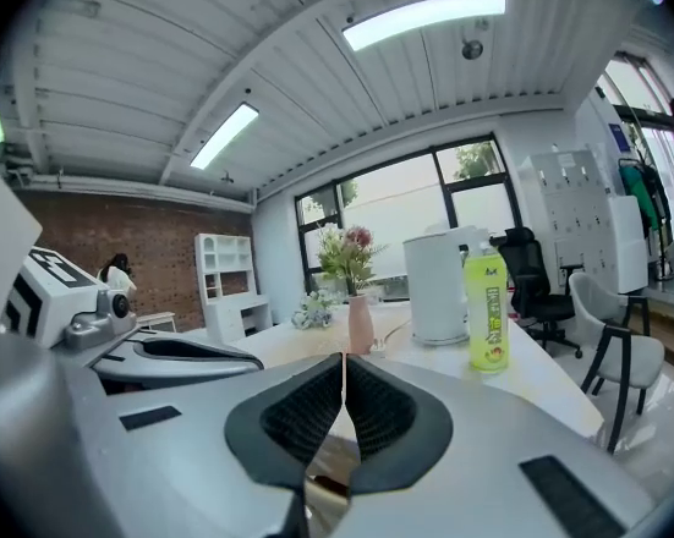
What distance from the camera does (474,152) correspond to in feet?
6.33

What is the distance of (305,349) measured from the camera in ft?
1.51

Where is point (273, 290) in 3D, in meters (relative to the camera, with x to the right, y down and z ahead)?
(-1.247, 0.418, 3.493)

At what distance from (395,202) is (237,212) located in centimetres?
313.6

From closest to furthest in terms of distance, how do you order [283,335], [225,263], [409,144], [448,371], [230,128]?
[448,371] → [283,335] → [230,128] → [409,144] → [225,263]

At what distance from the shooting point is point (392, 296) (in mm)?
2690

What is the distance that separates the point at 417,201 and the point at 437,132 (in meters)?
1.02

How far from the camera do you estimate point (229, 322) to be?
258.9 cm

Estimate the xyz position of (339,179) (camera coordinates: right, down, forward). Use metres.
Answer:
(0.033, -1.602, 3.070)

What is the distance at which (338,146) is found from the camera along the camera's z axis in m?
2.60

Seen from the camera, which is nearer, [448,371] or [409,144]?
[448,371]

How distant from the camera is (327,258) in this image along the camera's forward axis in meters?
0.44

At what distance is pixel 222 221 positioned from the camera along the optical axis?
126.88 inches

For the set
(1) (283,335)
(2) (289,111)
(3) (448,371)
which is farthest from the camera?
(2) (289,111)

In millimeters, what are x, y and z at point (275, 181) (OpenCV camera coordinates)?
(-1210, -1712, 3325)

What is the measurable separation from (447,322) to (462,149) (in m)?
2.90

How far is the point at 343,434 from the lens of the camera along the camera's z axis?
0.565 feet

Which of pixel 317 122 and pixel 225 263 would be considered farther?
pixel 225 263

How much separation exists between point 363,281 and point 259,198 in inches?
152.06

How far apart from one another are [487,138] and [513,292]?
2202mm

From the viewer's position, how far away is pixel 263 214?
3621 mm

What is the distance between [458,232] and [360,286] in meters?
0.25

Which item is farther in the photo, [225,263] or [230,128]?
[225,263]
